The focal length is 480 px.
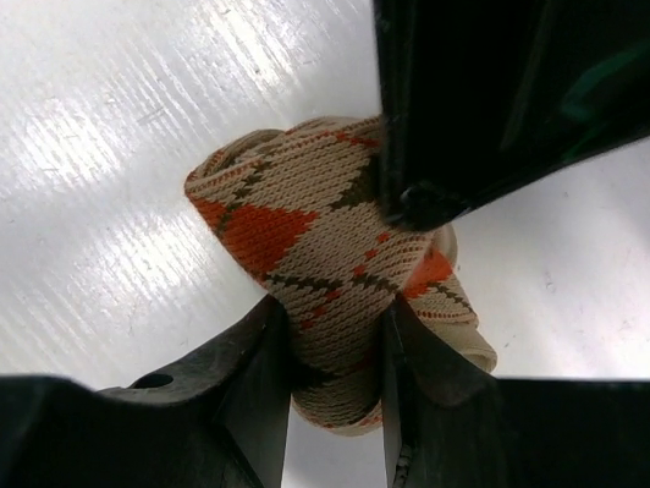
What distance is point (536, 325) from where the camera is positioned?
0.17m

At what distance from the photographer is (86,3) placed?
0.513ft

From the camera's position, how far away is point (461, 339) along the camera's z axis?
0.477ft

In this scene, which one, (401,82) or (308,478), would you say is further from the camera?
(308,478)

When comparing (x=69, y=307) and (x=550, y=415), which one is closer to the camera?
(x=550, y=415)

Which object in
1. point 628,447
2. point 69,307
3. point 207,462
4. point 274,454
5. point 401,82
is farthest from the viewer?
point 69,307

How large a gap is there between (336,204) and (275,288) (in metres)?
0.02

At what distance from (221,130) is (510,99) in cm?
10.4

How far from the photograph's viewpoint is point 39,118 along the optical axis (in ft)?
0.52

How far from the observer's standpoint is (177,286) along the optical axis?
0.539 feet

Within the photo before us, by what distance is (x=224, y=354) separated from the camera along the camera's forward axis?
3.57 inches

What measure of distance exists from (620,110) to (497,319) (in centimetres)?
10.8

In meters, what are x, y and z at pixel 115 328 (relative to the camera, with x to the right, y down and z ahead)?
(-0.069, 0.028, 0.164)

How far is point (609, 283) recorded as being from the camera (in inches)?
6.84

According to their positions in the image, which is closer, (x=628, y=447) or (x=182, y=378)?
(x=628, y=447)

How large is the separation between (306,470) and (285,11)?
158 mm

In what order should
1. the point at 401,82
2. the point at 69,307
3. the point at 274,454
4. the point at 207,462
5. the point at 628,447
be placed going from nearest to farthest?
the point at 628,447 < the point at 207,462 < the point at 401,82 < the point at 274,454 < the point at 69,307

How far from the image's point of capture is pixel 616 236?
0.17m

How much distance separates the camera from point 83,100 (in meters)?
0.16

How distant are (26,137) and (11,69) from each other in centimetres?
2.2

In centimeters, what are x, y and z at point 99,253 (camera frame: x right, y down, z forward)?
(-7.4, 0.3, 16.2)

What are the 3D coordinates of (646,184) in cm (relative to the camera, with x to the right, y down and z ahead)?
(12.1, -2.3, 17.2)

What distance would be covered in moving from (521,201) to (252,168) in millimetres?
107
